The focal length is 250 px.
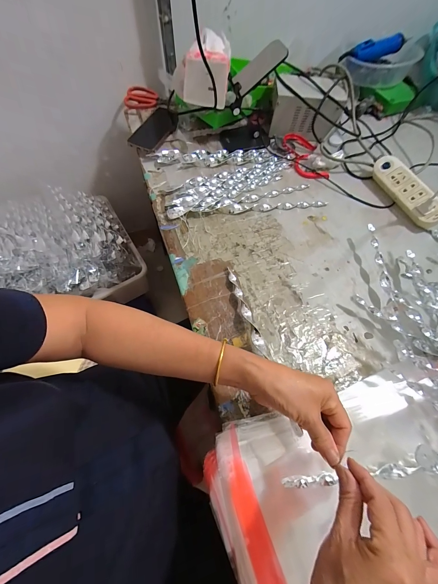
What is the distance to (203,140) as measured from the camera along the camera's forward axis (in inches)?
24.73

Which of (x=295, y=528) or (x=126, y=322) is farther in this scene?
(x=295, y=528)

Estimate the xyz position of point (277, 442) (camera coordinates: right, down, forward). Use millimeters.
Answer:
(83, 213, 349)

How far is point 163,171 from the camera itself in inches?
22.78

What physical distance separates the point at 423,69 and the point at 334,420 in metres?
1.157

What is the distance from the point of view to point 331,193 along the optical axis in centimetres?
56.7

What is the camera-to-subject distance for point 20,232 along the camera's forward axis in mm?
650

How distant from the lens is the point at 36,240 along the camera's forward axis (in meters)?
0.623

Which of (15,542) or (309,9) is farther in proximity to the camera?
(309,9)

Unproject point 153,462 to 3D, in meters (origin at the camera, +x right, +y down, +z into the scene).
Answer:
(-0.089, 0.229, 0.332)

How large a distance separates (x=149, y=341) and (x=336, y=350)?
31.2cm

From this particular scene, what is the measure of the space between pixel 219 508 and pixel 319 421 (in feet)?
0.622

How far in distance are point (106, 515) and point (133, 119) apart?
2.568 feet

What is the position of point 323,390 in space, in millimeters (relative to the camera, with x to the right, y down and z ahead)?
(115, 108, 270)

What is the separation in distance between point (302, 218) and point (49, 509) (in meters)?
0.577

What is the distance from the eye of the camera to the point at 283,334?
0.429 m

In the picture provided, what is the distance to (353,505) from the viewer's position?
22.6cm

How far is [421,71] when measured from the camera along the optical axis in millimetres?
808

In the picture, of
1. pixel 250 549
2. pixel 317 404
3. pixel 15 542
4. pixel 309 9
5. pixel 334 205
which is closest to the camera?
pixel 15 542

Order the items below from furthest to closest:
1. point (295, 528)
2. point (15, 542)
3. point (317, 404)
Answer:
point (295, 528) > point (317, 404) > point (15, 542)

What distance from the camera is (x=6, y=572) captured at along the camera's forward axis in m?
0.170

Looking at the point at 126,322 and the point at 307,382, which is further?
the point at 126,322
